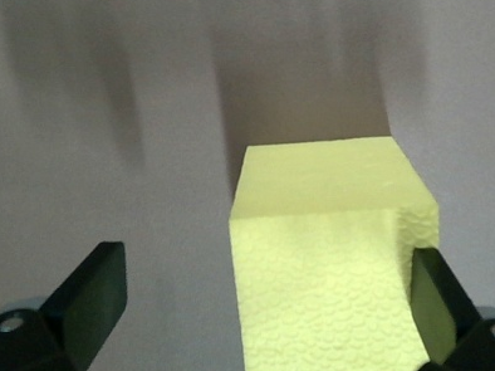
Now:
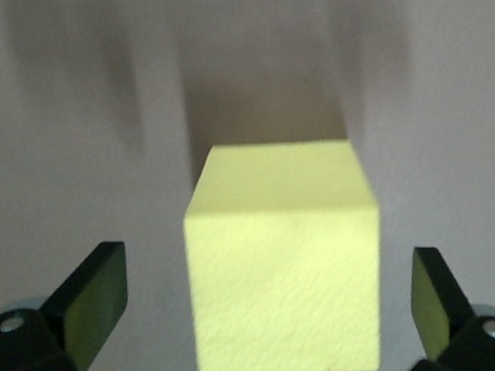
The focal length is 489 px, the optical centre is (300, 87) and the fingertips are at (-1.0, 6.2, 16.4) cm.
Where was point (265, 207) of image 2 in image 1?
[315, 207]
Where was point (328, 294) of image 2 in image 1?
[385, 298]
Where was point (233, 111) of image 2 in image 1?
[262, 110]
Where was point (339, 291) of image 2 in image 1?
[397, 294]
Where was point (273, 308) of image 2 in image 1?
[326, 314]
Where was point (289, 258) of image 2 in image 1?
[342, 261]
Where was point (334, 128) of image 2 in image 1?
[374, 125]
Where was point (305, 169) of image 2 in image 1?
[350, 167]
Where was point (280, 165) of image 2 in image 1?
[323, 163]
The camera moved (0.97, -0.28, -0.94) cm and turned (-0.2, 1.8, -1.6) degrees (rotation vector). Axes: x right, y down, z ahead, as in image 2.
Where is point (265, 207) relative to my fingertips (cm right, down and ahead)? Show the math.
Same point in image 1: (315, 207)
Lens distortion: small
Without the rotation = (315, 207) rotated by (0.2, -1.8, 1.6) degrees = (296, 205)
Parallax in x = 296 - 265 = 31 px
Pixels from centre = 296 - 300 = -4 px
Depth = (focal length · move right - pixels from centre · move ahead) / parallax = (489 · 0.97 - (-4) · (-0.94)) / 31 = (474.33 - 3.76) / 31 = 470.57 / 31 = 15.2 cm
Right of the camera = (x - centre x) · depth / focal length = (265 - 300) · 15.2 / 489 = -1.1 cm
Down from the camera = (y - centre y) · depth / focal length = (207 - 87) · 15.2 / 489 = 3.7 cm
From the fingertips = (right, down, depth) - fingertips = (-1.1, 3.7, 15.2) - (-1.0, 6.2, 16.4) = (-0.1, -2.5, -1.2) cm
Between the fingers? no
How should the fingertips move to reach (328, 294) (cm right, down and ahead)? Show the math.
Same point in image 1: (385, 298)
Lens distortion: small
Without the rotation = (385, 298) rotated by (0.2, -1.8, 1.6) degrees = (363, 297)
Parallax in x = 363 - 328 = 35 px
Pixels from centre = 363 - 300 = 63 px
Depth = (focal length · move right - pixels from centre · move ahead) / parallax = (489 · 0.97 - 63 · (-0.94)) / 35 = (474.33 - (-59.22)) / 35 = 533.55 / 35 = 15.2 cm
Right of the camera = (x - centre x) · depth / focal length = (328 - 300) · 15.2 / 489 = 0.9 cm
Down from the camera = (y - centre y) · depth / focal length = (294 - 87) · 15.2 / 489 = 6.4 cm
From the fingertips = (right, down, depth) - fingertips = (0.9, 6.4, 15.2) - (-1.0, 6.2, 16.4) = (1.9, 0.2, -1.2) cm
Between the fingers? yes
